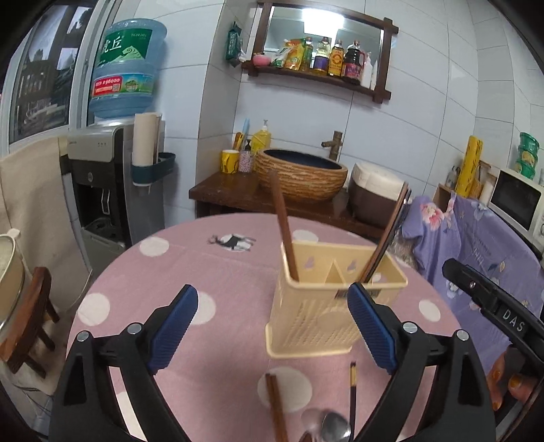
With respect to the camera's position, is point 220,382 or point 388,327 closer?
point 388,327

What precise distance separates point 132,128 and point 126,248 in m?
0.427

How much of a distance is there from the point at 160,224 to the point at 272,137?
0.719 metres

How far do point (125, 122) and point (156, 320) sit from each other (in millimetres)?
700

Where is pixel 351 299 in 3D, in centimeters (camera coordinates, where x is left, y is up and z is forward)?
(-4.2, -3.8, 10.2)

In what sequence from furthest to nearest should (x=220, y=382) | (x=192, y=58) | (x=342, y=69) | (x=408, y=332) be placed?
1. (x=342, y=69)
2. (x=192, y=58)
3. (x=220, y=382)
4. (x=408, y=332)

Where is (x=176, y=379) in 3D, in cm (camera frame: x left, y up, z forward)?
(12.2, -19.2, 19.1)

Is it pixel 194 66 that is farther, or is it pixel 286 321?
pixel 194 66

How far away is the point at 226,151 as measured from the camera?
95.8 centimetres

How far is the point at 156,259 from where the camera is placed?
0.377 metres

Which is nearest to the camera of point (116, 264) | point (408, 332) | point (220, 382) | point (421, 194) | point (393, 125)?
point (408, 332)

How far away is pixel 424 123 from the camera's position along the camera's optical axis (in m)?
0.845

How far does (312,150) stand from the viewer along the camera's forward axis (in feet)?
3.434

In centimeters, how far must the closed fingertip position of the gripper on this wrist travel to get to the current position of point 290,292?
5.8

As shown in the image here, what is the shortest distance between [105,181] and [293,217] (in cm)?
63.9

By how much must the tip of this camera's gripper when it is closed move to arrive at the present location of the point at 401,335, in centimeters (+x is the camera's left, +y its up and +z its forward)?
(-5.1, -0.8, -6.8)

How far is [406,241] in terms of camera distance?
0.696 metres

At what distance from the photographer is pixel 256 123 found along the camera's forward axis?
101.4 centimetres

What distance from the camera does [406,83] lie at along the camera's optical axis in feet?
2.490

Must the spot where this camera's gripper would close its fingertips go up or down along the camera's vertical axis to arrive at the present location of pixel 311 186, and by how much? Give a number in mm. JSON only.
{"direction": "up", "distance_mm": 178}

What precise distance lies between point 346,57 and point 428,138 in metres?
0.656

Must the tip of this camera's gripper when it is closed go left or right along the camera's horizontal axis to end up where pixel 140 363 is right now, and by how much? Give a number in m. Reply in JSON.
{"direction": "left", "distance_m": 0.044}

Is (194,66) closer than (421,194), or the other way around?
(194,66)

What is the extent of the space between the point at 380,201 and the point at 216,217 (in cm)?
52.1

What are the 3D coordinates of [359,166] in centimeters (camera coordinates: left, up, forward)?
(-31.8, 22.5, 69.6)

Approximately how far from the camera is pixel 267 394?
19.9cm

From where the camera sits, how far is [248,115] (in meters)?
0.997
